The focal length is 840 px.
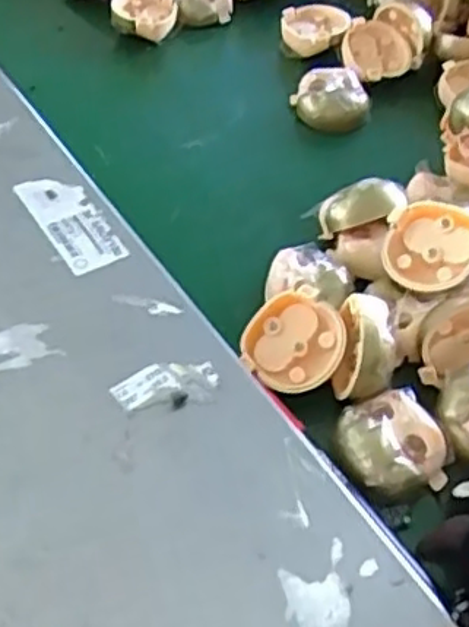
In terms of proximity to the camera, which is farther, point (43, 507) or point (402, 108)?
point (402, 108)

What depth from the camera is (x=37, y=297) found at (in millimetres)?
405

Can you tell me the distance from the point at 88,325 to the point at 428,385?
0.164 m

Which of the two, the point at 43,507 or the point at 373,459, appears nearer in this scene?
the point at 43,507

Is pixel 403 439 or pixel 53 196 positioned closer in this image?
pixel 403 439

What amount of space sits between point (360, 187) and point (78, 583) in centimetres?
25.1

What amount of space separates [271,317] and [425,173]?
154mm

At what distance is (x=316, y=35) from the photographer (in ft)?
1.970

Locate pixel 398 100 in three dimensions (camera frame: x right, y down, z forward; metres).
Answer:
(0.118, -0.155, 0.605)

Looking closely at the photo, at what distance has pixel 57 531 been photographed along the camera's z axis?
33.1 centimetres

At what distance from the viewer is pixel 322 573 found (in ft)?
1.065

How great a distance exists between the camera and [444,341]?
40.9 centimetres

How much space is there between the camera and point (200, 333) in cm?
39.9

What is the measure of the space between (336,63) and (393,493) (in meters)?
0.319

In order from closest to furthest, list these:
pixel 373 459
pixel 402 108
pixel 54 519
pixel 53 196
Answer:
pixel 54 519, pixel 373 459, pixel 53 196, pixel 402 108

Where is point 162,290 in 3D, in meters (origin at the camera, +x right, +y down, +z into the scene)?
(-0.036, -0.012, 0.413)

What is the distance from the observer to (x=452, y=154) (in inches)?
20.65

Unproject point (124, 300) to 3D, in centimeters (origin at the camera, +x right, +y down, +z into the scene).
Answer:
(-5.4, -0.7, 41.0)

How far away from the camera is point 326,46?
0.597 metres

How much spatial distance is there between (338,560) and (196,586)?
0.055 meters

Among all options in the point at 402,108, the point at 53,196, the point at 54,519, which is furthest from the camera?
the point at 402,108

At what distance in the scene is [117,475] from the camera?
348 mm

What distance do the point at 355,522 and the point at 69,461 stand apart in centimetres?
11.8
